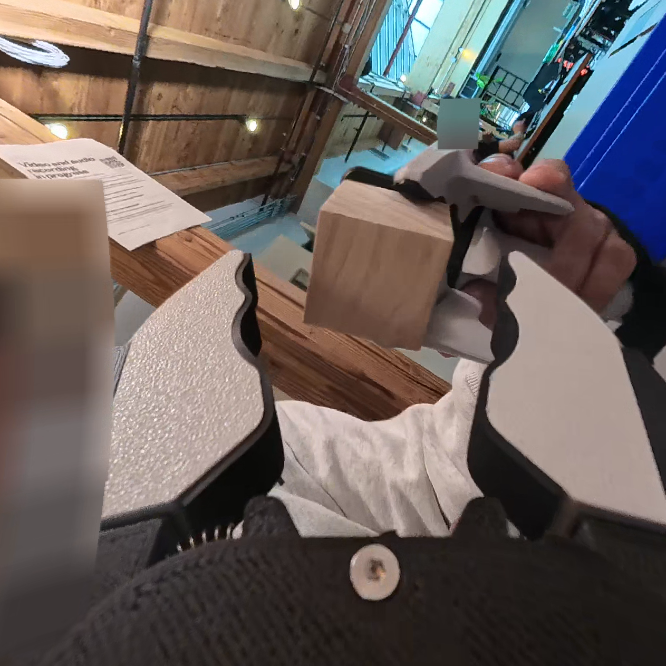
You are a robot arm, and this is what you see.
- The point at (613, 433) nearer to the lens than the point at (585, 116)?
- Yes
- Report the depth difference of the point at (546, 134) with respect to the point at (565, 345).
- Around 2.484 m
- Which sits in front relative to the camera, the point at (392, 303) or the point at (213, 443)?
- The point at (213, 443)
